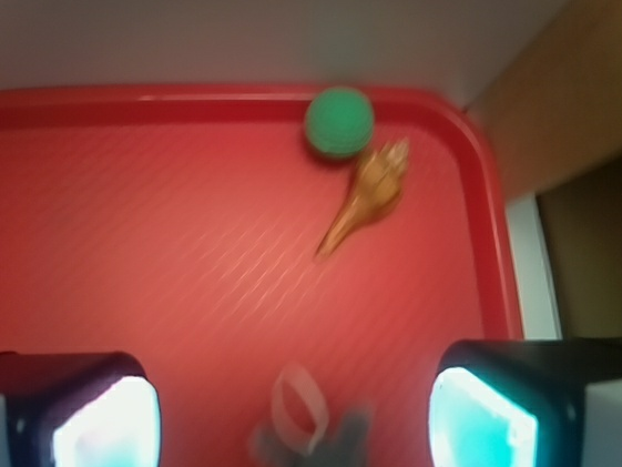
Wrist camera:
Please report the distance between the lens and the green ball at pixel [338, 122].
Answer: 8.0 inches
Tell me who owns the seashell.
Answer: Can't tell from the photo.
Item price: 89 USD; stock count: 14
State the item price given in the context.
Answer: 89 USD
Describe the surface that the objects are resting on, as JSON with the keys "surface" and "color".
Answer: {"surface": "tray", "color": "red"}
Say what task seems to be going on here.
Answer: Probably picking up items from a tray.
